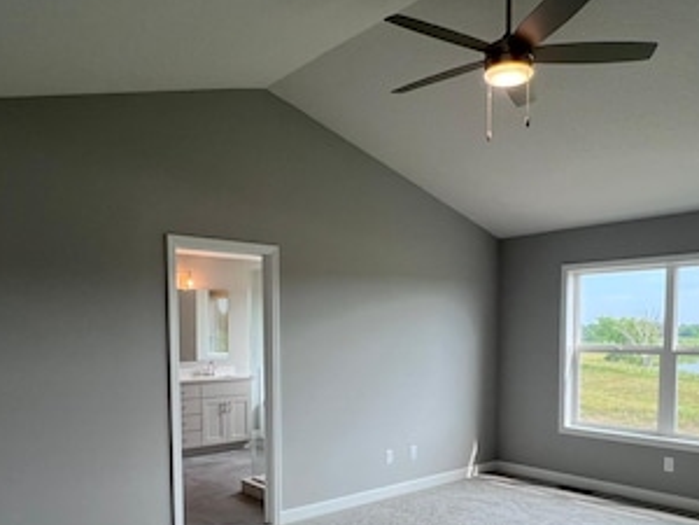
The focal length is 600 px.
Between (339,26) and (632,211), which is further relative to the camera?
(632,211)

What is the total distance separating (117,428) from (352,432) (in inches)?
74.3

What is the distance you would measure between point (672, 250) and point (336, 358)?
293 centimetres

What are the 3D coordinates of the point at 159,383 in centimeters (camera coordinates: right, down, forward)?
(-122, 81, 384)

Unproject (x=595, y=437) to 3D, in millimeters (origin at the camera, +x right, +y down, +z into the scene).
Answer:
(2273, 1632, 5197)

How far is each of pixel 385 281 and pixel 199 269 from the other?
3033 mm

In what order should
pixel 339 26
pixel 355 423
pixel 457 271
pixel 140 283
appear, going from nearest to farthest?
pixel 339 26 → pixel 140 283 → pixel 355 423 → pixel 457 271

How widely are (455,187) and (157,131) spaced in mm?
2525

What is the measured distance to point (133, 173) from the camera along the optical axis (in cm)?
392

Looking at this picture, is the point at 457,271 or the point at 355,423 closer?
the point at 355,423

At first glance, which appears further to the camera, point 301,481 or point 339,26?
point 301,481

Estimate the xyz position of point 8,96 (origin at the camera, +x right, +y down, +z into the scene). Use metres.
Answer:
(-1.83, -0.83, 3.54)

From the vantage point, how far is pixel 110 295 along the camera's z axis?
147 inches

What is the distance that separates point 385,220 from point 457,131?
1.06 m

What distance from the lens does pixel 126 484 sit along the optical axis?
3635 mm

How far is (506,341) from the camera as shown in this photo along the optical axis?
19.9 feet

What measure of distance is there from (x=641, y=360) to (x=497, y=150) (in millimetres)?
2308

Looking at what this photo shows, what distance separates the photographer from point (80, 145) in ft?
12.3

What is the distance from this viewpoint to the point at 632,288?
5.27 metres

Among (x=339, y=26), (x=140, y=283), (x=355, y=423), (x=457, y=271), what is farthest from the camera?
(x=457, y=271)

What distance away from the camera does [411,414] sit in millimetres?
5209

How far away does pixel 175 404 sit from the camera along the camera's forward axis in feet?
12.7

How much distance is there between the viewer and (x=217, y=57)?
3458 millimetres
